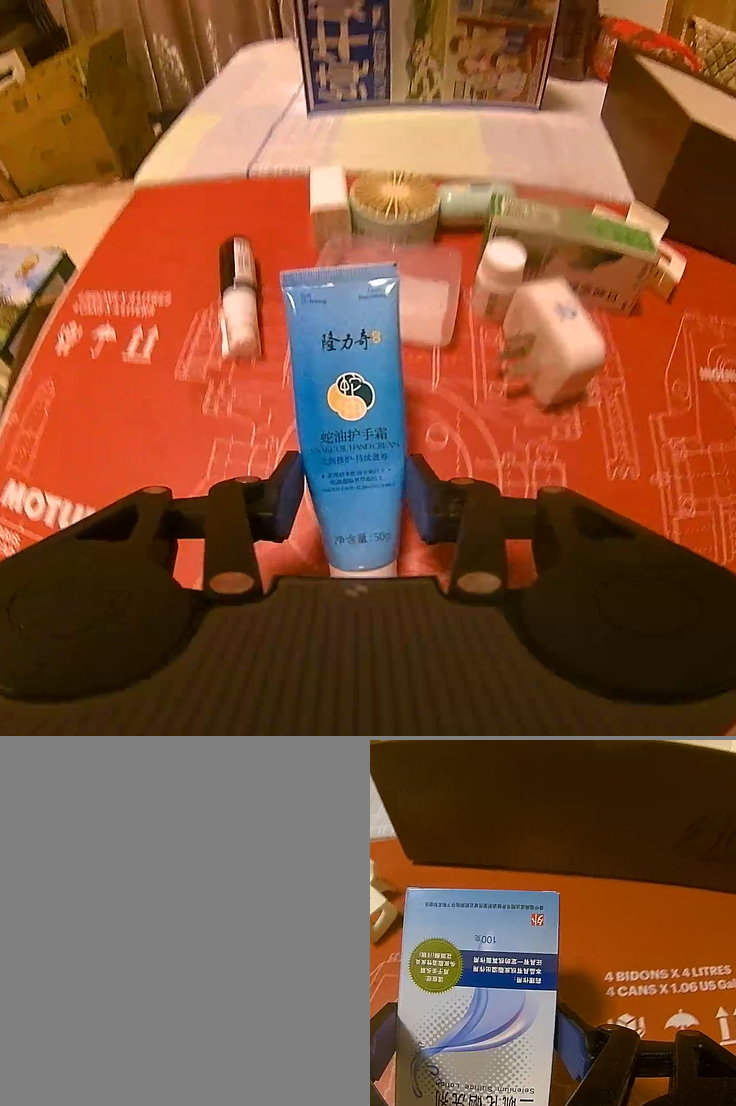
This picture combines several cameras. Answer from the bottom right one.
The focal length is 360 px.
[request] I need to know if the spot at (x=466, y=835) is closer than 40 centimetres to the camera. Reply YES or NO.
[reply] YES
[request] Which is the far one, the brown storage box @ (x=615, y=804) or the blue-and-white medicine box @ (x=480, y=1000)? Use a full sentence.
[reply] For the brown storage box @ (x=615, y=804) versus the blue-and-white medicine box @ (x=480, y=1000), the deeper object is the brown storage box.
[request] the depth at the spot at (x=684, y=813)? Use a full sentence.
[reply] The spot at (x=684, y=813) lies at roughly 22 centimetres from the camera.
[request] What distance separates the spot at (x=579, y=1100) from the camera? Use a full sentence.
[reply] In camera coordinates, the spot at (x=579, y=1100) has a depth of 7 centimetres.
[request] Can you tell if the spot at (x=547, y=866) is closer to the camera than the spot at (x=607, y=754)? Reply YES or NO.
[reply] NO
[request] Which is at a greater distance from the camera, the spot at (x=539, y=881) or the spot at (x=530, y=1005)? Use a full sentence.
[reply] As for the spot at (x=539, y=881) and the spot at (x=530, y=1005), the farther away is the spot at (x=539, y=881).
